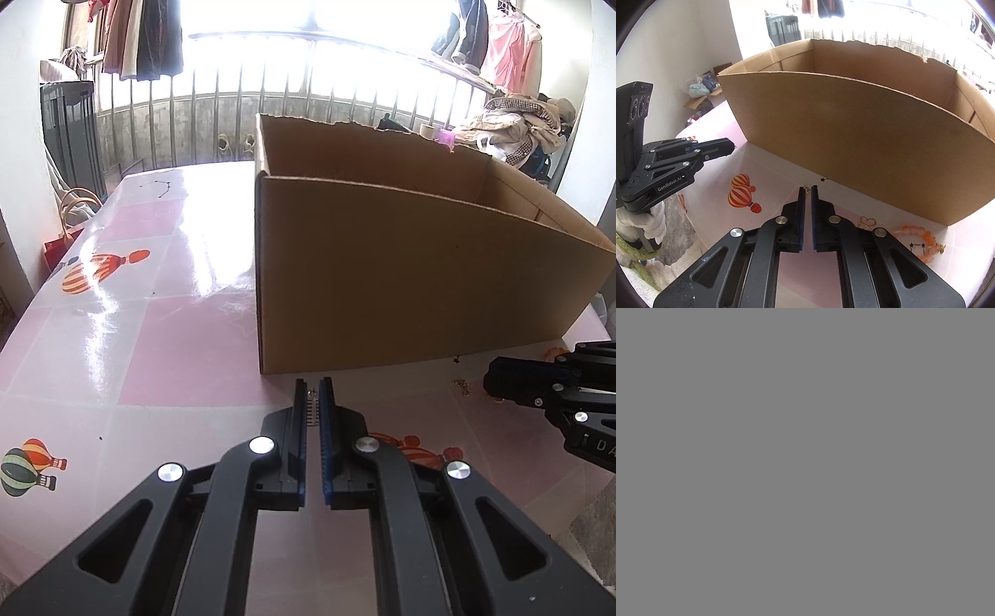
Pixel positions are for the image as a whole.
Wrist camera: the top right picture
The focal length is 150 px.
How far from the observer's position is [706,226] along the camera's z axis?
0.411 feet

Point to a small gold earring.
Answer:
(806, 188)

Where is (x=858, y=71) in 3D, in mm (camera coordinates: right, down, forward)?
(92, -160, 230)

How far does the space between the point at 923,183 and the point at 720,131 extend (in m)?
0.31

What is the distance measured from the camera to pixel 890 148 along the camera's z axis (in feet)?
0.26

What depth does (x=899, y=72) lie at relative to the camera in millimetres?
185

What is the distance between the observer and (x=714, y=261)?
0.143ft

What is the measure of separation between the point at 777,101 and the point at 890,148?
0.276 ft

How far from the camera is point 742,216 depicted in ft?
0.44

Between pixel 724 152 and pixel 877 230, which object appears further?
pixel 724 152

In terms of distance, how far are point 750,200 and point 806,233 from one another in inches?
2.81

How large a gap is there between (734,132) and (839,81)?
222 mm

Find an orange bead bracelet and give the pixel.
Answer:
[921, 241]

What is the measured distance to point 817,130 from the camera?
103 millimetres

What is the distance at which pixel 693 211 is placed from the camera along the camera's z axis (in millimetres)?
138

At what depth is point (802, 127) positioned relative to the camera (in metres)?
0.11

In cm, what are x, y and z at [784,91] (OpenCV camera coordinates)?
(-1.7, -4.3, 8.9)

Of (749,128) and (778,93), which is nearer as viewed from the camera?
(778,93)

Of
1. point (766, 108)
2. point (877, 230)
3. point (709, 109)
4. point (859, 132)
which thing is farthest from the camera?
point (709, 109)
